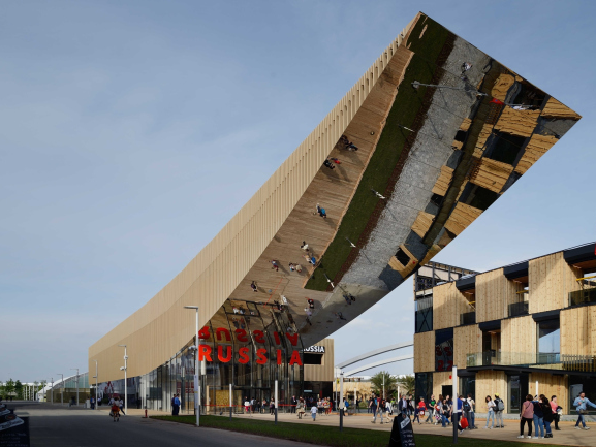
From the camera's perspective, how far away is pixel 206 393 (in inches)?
2143

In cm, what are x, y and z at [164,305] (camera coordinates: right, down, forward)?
(-1355, 830, 6895)

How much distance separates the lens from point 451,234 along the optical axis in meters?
43.9

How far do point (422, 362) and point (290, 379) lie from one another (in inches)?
448

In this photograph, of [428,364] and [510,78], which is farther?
[428,364]

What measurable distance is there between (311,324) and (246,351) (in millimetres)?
5777

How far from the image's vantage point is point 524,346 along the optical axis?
44783 mm

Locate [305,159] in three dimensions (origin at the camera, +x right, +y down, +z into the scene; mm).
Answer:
(420, -3731, 39599)

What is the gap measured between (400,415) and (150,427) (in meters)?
23.6

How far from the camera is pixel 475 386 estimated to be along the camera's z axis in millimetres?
47668

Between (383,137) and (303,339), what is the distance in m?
27.4

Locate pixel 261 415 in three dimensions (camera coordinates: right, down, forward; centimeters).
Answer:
(-276, 1468, 5188)

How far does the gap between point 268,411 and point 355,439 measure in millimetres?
34867

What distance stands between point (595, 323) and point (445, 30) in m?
20.0

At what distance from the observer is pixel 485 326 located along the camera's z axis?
162 feet

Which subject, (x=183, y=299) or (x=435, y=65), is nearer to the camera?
(x=435, y=65)

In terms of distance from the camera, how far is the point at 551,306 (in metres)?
42.9

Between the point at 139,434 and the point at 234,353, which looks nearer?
the point at 139,434

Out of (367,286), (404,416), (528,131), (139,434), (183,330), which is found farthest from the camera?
(183,330)

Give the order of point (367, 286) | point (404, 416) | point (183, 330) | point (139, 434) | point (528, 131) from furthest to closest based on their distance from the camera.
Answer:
point (183, 330), point (367, 286), point (528, 131), point (139, 434), point (404, 416)

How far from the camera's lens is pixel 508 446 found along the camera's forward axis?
2095 centimetres

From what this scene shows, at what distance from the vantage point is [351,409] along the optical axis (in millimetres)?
64169

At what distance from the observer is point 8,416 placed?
1683 centimetres
